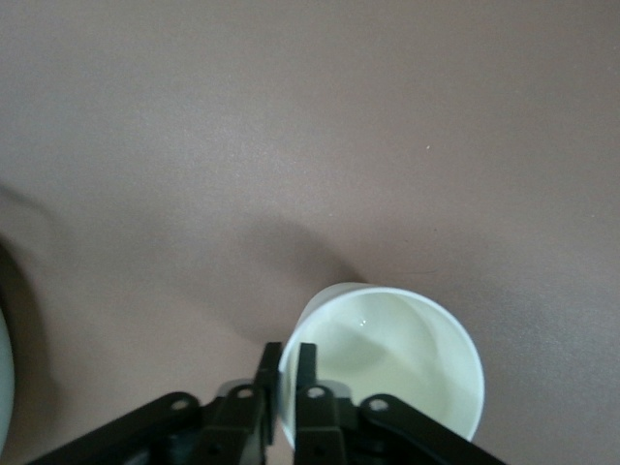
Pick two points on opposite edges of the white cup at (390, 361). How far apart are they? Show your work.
Real size ≈ 8.0 cm
Endpoints: (279, 365), (478, 359)
Apparent size = √((478 − 279)² + (365 − 359)²) = 199 px
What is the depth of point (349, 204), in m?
0.221
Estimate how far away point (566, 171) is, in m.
0.211
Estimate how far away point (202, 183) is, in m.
0.227
